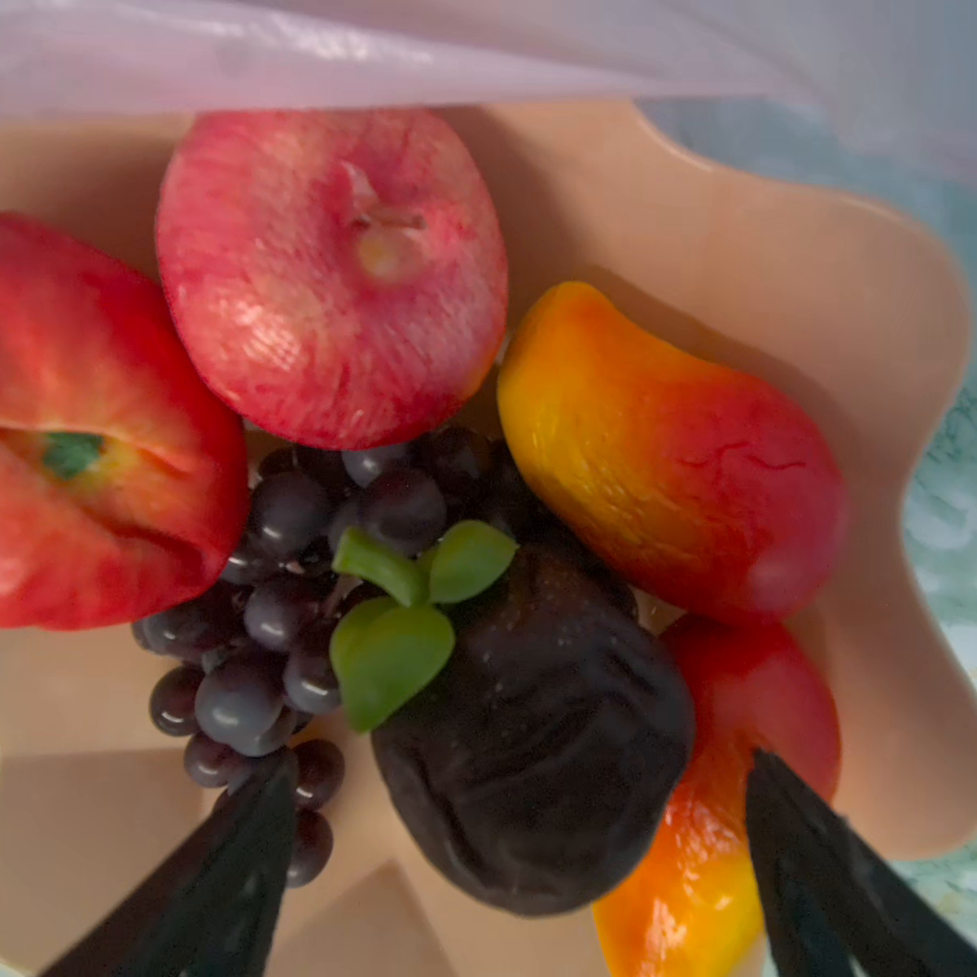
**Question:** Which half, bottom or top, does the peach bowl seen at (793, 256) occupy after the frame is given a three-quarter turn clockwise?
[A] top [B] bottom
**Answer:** A

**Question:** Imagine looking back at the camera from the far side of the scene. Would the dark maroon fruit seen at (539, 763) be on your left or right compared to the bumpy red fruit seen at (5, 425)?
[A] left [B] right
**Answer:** A

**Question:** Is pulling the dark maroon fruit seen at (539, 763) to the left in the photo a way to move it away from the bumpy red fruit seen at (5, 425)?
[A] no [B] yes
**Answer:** A

